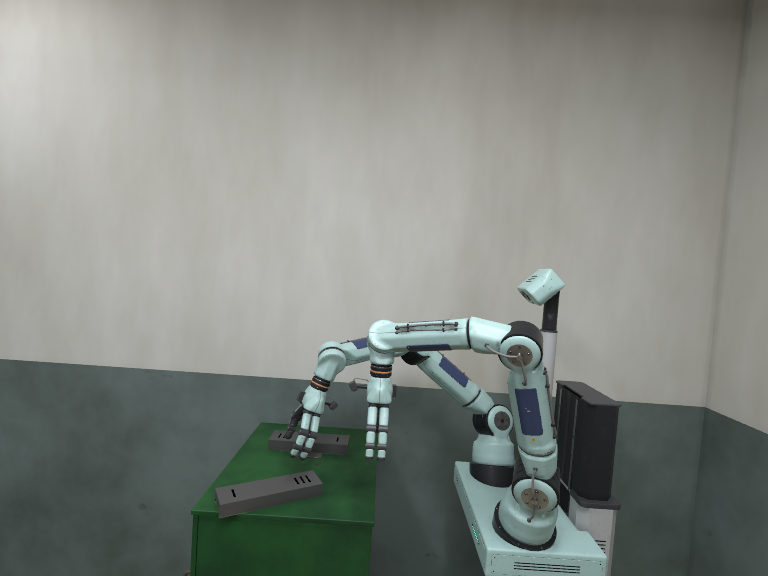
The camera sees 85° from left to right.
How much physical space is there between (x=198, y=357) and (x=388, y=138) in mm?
1261

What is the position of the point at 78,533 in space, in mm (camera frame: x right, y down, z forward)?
(-1365, 1097, 1877)

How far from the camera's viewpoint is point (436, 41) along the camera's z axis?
1781 mm

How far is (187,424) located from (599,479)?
1.624 metres

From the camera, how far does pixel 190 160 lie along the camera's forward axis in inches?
70.98

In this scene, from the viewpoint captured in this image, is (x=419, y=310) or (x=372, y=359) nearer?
(x=372, y=359)

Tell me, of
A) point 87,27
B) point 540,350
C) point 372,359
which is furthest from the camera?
point 87,27

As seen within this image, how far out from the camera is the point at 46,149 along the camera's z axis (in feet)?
5.906

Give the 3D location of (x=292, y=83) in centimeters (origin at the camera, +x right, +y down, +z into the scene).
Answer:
(-39.0, -87.1, 178.8)

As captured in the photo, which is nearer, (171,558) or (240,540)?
(240,540)

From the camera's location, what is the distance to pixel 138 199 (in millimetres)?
1810

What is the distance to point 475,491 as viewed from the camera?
1.393 m

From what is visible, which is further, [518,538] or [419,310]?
[419,310]

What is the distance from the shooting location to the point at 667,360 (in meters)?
1.845

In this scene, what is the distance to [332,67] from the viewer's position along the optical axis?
1.785m

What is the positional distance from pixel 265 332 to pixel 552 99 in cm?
159.1

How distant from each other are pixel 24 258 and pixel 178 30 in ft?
3.886

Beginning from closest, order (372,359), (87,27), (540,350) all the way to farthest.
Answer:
(540,350) → (372,359) → (87,27)

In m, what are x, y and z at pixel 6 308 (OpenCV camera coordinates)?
(-1.647, 0.089, 1.832)

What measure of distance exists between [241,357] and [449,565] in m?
1.316

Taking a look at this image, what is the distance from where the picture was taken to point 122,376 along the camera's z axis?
1844 mm

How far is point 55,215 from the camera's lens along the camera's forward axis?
5.949 feet

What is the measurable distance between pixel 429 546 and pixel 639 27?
7.965 ft
